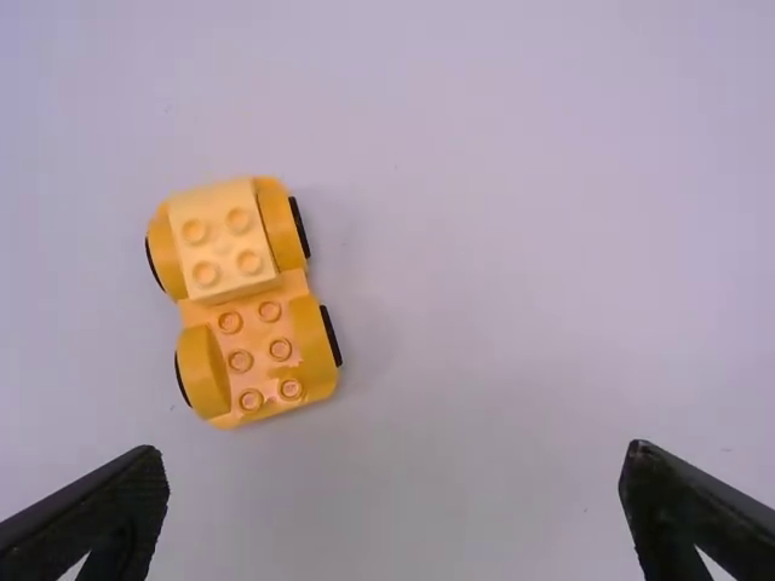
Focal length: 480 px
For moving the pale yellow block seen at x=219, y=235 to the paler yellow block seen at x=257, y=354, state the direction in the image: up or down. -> down
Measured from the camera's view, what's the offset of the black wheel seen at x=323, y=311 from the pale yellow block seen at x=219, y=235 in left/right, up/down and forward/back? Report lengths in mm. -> right by 36, then down by 28, then forward by 15
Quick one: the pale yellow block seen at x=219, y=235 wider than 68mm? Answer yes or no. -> No
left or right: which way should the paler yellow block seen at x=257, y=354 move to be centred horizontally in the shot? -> right
